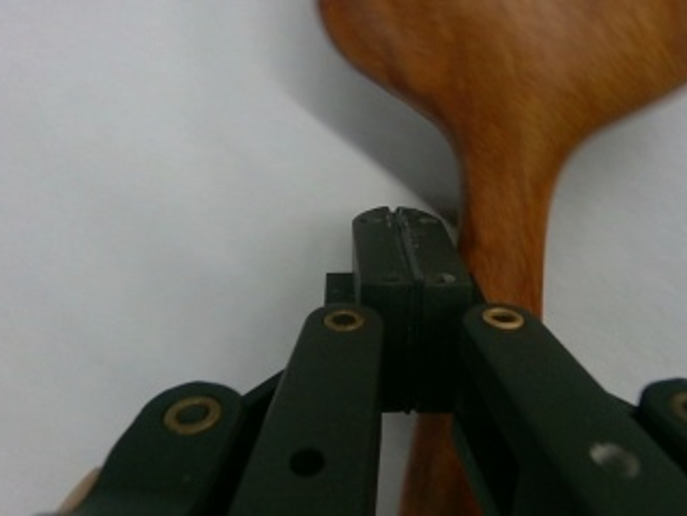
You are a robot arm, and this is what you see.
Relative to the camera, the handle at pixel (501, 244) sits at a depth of 9.2 cm.
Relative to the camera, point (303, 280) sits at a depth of 11.3 cm.
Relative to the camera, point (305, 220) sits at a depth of 11.3 cm.
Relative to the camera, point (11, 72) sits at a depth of 11.4 cm.
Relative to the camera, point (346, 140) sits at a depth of 11.4 cm.
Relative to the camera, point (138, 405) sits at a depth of 11.1 cm.
